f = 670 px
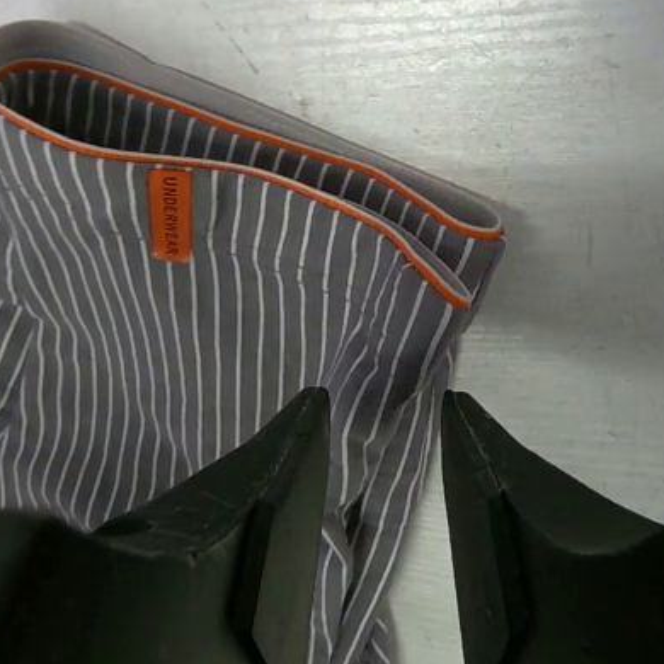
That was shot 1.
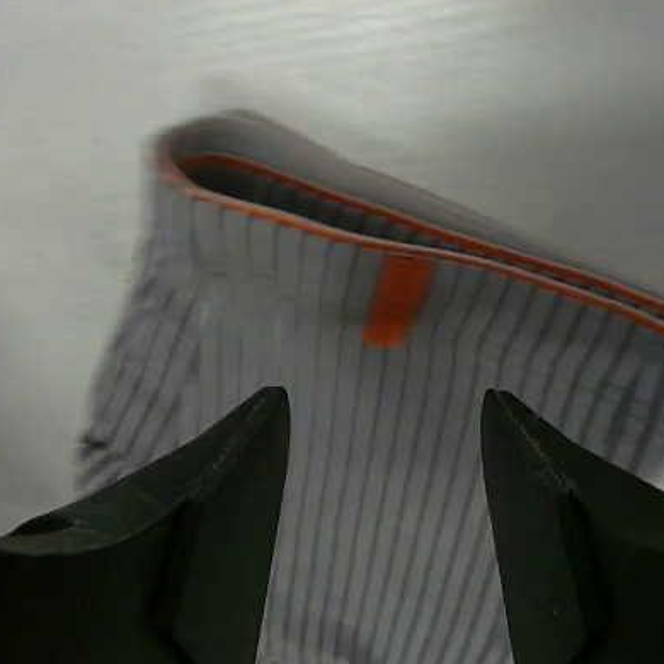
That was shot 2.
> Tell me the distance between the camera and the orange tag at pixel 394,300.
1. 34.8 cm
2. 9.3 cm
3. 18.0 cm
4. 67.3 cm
3
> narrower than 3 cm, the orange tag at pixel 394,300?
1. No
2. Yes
2
